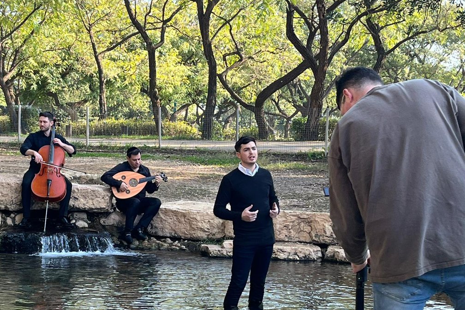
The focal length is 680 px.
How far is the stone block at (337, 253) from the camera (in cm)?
979.7
